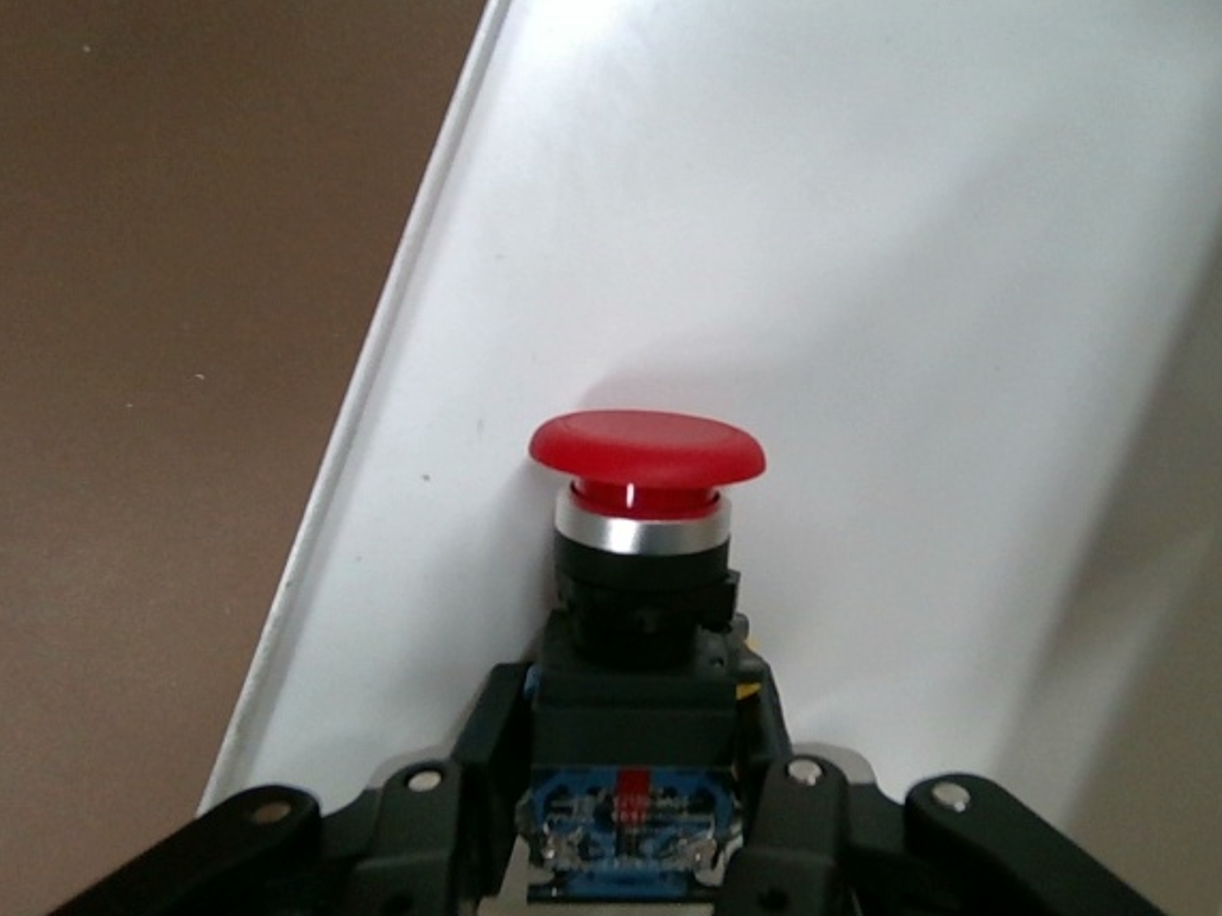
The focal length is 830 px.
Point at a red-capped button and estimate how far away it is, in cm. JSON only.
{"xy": [645, 465], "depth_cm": 12.9}
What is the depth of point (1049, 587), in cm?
17.9
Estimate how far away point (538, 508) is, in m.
0.157
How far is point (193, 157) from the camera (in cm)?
26.9
